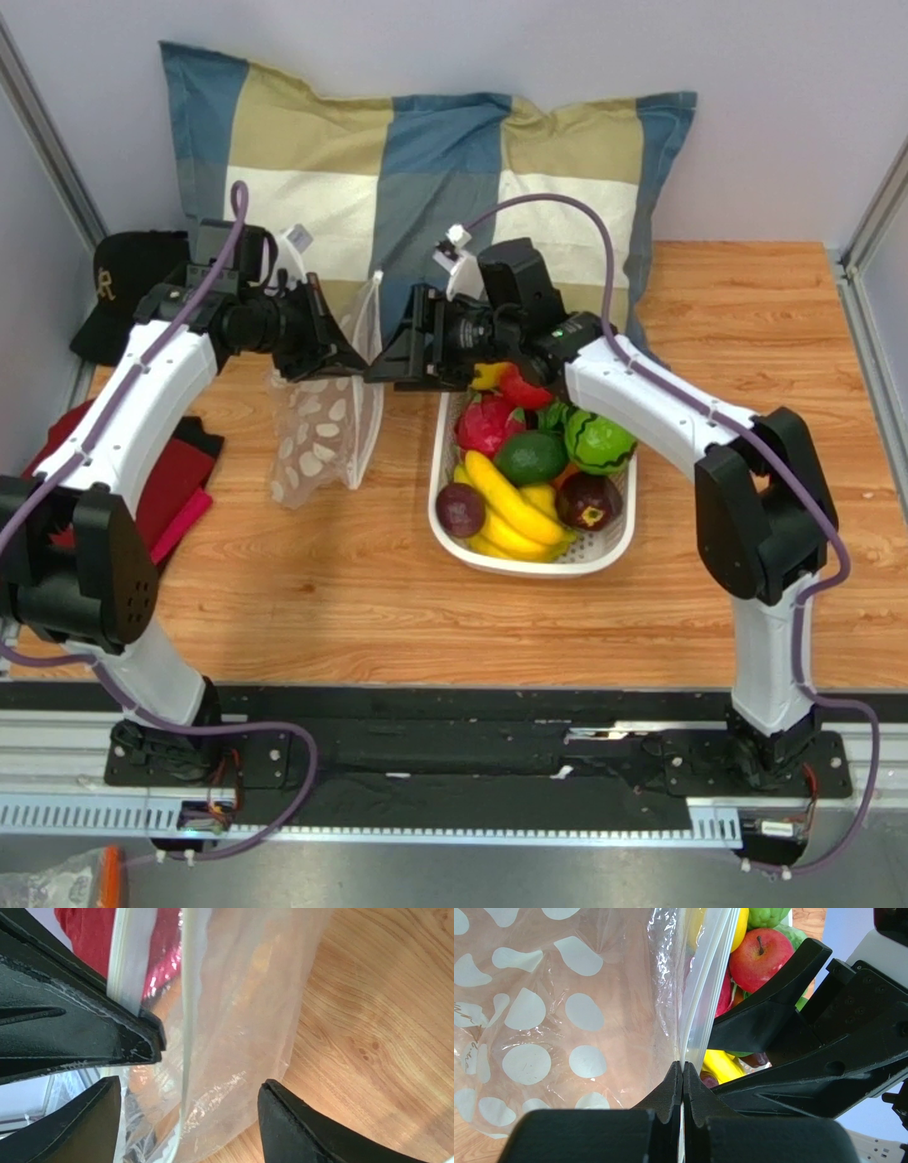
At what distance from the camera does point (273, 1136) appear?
Looks like 12.3 centimeters.
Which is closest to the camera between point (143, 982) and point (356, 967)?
Looks like point (143, 982).
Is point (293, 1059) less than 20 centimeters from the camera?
no
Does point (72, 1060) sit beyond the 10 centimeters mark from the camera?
yes
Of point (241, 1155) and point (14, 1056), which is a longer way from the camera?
Farther: point (241, 1155)
